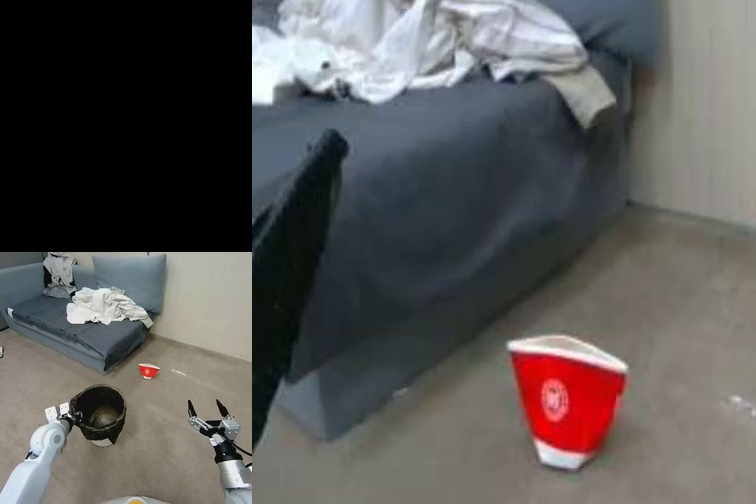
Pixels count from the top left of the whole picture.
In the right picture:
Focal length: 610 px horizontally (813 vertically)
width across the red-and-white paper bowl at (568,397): 130 millimeters
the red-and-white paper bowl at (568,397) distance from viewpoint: 711 millimeters
